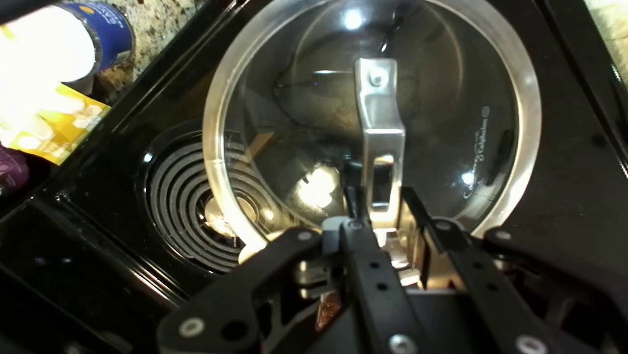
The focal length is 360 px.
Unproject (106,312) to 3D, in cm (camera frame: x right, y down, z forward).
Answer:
(-28.4, 18.2, 48.7)

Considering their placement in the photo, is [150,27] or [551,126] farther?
[150,27]

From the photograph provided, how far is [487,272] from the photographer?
9.6 centimetres

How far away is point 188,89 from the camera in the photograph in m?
0.36

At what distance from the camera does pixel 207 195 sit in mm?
416

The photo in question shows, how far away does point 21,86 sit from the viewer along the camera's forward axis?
375 mm

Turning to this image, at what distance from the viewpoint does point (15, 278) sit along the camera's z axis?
1.281 ft

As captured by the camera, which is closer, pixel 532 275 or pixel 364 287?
pixel 364 287

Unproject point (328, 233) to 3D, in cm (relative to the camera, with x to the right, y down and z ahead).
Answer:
(0.4, 2.0, 12.7)

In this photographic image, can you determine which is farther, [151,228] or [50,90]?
[151,228]

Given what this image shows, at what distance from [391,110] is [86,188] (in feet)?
1.38

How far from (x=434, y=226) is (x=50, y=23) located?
0.37m

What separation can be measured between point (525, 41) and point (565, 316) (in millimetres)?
273

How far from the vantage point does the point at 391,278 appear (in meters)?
0.09

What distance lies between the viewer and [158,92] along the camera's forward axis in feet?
1.19

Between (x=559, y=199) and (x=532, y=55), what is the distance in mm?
156

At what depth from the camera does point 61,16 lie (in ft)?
1.05
